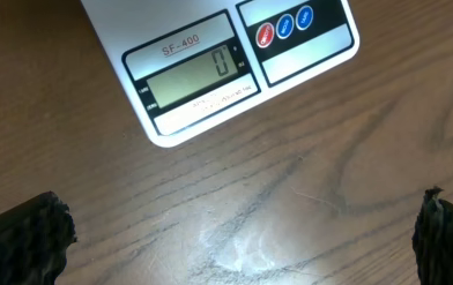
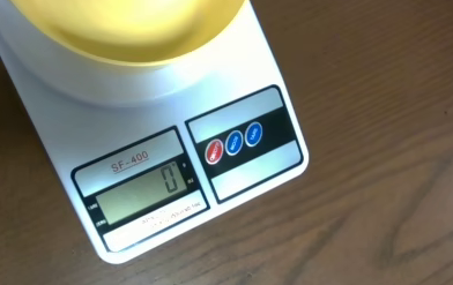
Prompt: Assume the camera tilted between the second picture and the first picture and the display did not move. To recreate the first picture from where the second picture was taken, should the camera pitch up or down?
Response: down

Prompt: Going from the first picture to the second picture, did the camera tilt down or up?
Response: up

